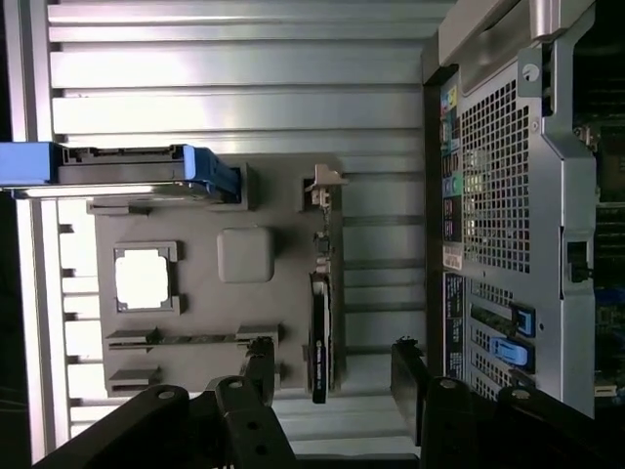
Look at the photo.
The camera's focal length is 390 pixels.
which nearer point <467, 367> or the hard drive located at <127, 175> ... hard drive located at <127, 175>
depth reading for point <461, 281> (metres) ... 0.336
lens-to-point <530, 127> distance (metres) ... 0.203
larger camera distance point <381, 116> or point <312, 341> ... point <381, 116>
